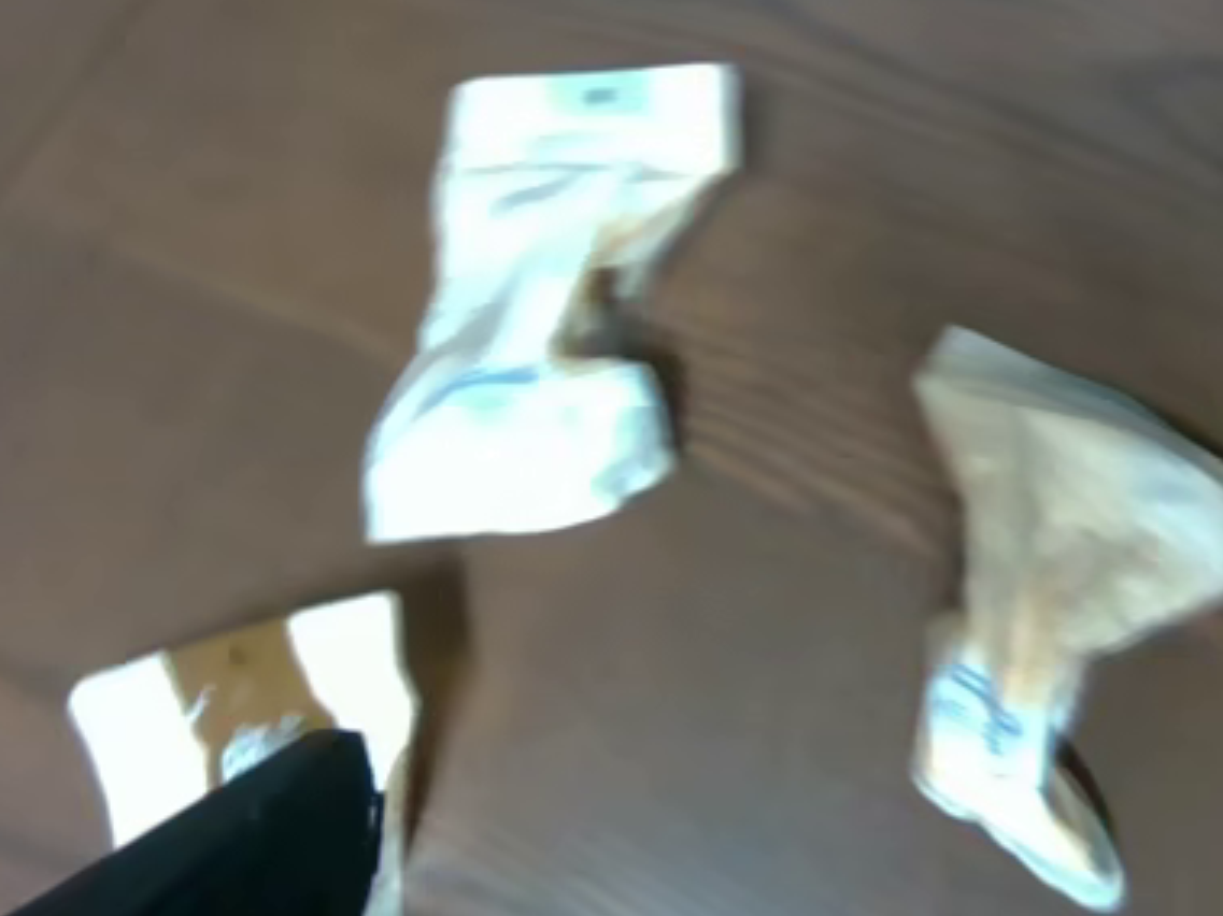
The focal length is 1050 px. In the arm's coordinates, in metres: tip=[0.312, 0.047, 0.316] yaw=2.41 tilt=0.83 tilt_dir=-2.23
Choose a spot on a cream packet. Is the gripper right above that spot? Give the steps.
Cream packet: pixel (1127, 533)
Where the gripper would land: (808, 823)
Offset right in the picture ≈ 0.120 m
Offset up in the picture ≈ 0.103 m
Picture right, in the arm's axes = (cos(yaw), sin(yaw)) = (cos(2.41), sin(2.41)) = (-0.744, 0.668)
Picture up, in the arm's axes = (-sin(yaw), cos(yaw)) = (-0.668, -0.744)
Move = offset right × picture right + offset up × picture up = 0.120 × (-0.744, 0.668) + 0.103 × (-0.668, -0.744) = (-0.158, 0.004) m
Goal = tip + move = (0.312, 0.047) + (-0.158, 0.004) = (0.154, 0.051) m
Length of the move = √((-0.158)² + 0.004²) = 0.158 m
Lined up (within 0.02 m)? 0.158 ≥ 0.02, so no
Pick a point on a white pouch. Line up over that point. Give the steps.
White pouch: pixel (521, 440)
Where the gripper would land: (808, 823)
Offset right in the picture ≈ -0.109 m
Offset up in the picture ≈ 0.138 m
Picture right, in the arm's axes = (cos(yaw), sin(yaw)) = (cos(2.41), sin(2.41)) = (-0.744, 0.668)
Picture up, in the arm's axes = (-sin(yaw), cos(yaw)) = (-0.668, -0.744)
Move = offset right × picture right + offset up × picture up = -0.109 × (-0.744, 0.668) + 0.138 × (-0.668, -0.744) = (-0.011, -0.175) m
Goal = tip + move = (0.312, 0.047) + (-0.011, -0.175) = (0.301, -0.128) m
Length of the move = √((-0.011)² + (-0.175)²) = 0.175 m
Lined up before the move (within 0.02 m)? 0.175 ≥ 0.02, so no
